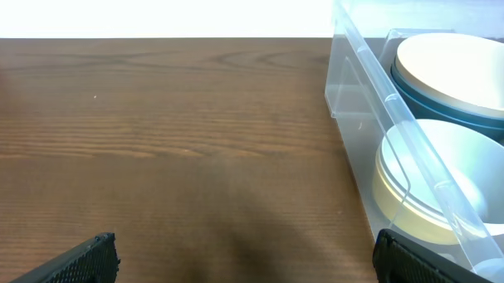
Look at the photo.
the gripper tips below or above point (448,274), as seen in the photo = above
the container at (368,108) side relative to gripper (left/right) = right
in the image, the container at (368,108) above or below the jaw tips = above
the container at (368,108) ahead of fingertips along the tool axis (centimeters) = 18.4
